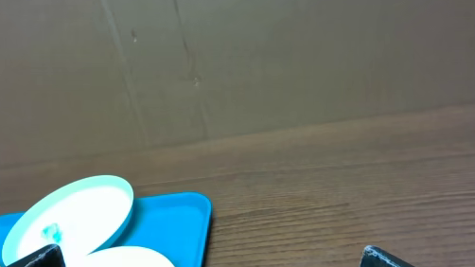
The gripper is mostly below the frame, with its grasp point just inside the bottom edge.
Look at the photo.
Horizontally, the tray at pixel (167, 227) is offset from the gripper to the left.
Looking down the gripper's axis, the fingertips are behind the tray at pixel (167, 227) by 26.1 centimeters.
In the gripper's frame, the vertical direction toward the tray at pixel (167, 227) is down.
